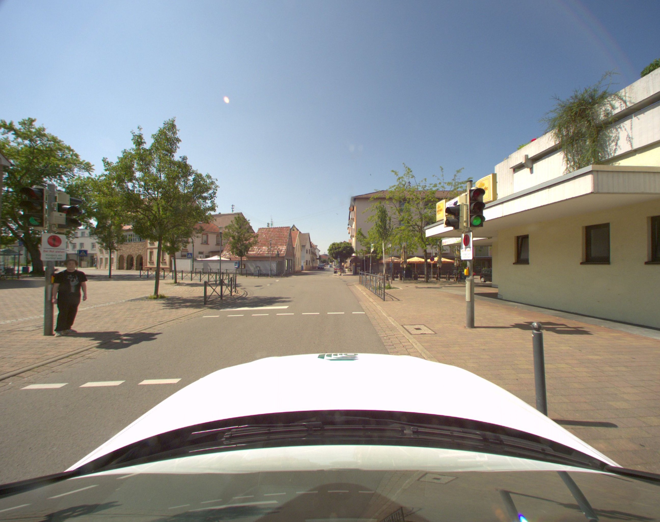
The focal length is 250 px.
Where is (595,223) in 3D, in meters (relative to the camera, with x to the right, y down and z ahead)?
(6.69, -0.92, 6.32)

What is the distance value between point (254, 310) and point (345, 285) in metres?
10.6

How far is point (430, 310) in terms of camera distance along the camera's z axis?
294 inches

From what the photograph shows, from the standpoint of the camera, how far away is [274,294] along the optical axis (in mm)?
13435

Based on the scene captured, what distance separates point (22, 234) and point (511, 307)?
41885 mm

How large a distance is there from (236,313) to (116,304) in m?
5.48

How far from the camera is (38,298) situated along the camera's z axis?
10.7 metres

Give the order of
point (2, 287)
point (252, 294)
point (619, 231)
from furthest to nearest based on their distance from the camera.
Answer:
point (2, 287) → point (252, 294) → point (619, 231)

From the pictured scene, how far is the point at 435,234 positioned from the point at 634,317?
20.4ft

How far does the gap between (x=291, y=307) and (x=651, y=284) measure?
8937mm

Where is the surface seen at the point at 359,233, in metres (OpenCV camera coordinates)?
(3.47, -3.55, 34.35)

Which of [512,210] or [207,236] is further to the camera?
[207,236]

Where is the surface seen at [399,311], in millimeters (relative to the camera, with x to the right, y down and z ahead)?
(1978, 1545, 7473)

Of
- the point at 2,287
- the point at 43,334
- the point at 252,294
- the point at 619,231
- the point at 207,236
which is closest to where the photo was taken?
the point at 43,334

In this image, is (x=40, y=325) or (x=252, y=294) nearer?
(x=40, y=325)

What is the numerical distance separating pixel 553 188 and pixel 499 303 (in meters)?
4.38

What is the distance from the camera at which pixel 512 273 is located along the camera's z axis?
9111 millimetres

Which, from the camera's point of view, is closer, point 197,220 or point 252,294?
point 197,220

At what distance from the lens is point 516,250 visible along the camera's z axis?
8.98 metres

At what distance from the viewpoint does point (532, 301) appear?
8.21m

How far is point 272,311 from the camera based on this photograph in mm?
7946

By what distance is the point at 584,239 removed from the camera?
21.9 feet

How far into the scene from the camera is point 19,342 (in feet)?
16.0
